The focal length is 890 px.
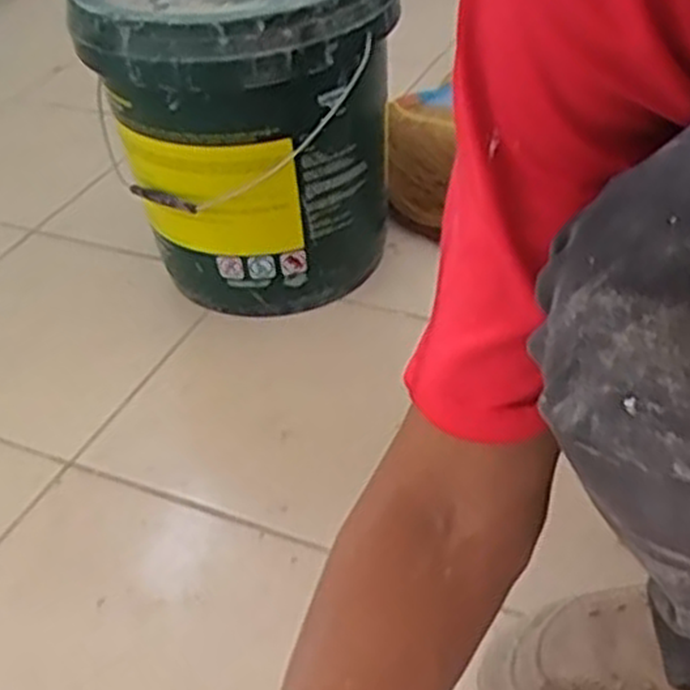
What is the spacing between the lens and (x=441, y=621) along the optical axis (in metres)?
0.41

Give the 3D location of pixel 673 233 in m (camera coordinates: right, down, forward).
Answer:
(0.080, -0.027, 0.213)

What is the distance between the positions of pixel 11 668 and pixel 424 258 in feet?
1.90

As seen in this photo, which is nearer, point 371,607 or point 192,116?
point 371,607

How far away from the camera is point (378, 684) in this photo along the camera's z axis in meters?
0.41

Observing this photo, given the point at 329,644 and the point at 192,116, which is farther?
the point at 192,116

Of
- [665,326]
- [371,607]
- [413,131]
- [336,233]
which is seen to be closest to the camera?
[665,326]

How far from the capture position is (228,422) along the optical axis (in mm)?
841

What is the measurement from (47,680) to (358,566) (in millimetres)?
365

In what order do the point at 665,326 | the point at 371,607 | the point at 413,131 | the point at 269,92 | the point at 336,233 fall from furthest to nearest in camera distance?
the point at 413,131
the point at 336,233
the point at 269,92
the point at 371,607
the point at 665,326

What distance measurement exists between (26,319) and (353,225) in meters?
0.38

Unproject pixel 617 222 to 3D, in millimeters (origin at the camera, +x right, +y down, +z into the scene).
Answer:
(70, -31, 227)

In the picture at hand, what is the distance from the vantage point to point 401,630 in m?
0.41

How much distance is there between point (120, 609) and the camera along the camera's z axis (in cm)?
70.1

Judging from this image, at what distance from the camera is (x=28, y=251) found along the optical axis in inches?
44.06

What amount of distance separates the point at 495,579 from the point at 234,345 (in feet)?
1.85

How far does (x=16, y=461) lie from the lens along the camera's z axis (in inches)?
32.81

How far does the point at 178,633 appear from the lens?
2.245 feet

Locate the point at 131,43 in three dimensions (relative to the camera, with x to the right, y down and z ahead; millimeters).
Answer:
(-176, -249, 742)

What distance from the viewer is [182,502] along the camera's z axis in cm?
77.3

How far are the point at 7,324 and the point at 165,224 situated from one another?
23.0 cm

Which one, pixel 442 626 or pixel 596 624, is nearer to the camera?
pixel 442 626

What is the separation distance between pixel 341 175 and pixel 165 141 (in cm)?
17.1
